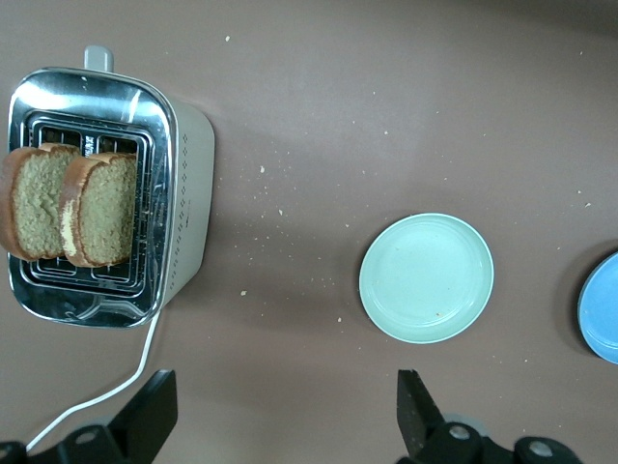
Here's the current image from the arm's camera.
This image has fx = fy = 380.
Query: How far away does the surface at (x=213, y=93) sit from the point where this was shot?
Result: ~20.0 inches.
Query: how far away is the surface at (x=511, y=304) from the camera in this shot
Result: ~22.9 inches.
Query: depth from camera for the surface at (x=81, y=163)
Result: ~12.4 inches.
Query: Who's farther from the camera here, the surface at (x=556, y=356) or the surface at (x=313, y=83)?
Result: The surface at (x=556, y=356).
Query: camera to the surface at (x=514, y=148) distance pls
Result: ~21.1 inches.
Query: Guess how far the surface at (x=54, y=292) is from the lens.
Result: ~14.5 inches.
Query: Not the pixel distance, the real one: how far is the surface at (x=81, y=163) from the surface at (x=313, y=83)?
Result: ~12.4 inches.
